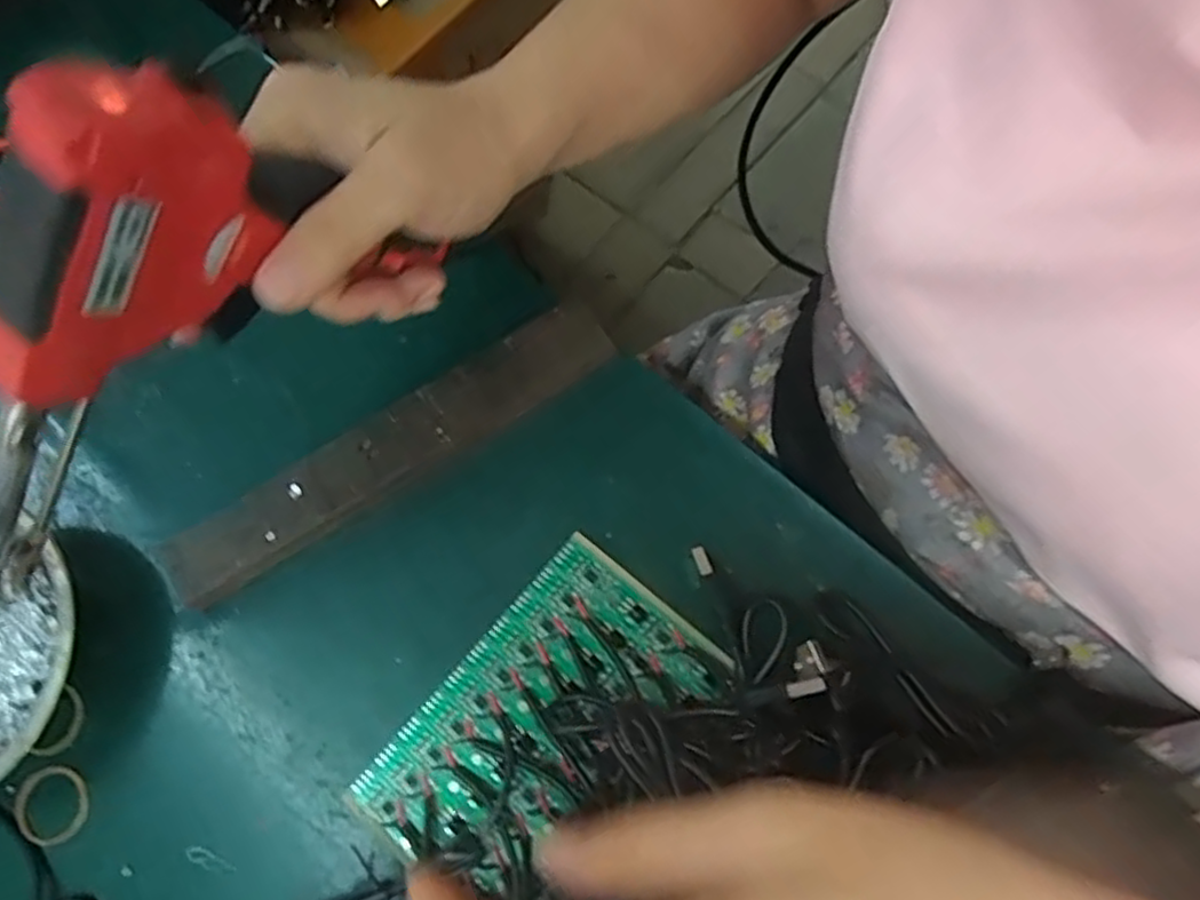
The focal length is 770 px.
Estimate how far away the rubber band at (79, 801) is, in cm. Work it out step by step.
Endpoints: (50, 764), (50, 849)
True size ≈ 3.4 cm
Size in pixels = 849 - 764 = 85 px
Distance = focal length × true size / size in pixels = 770 × 3.4 / 85 = 30.8 cm
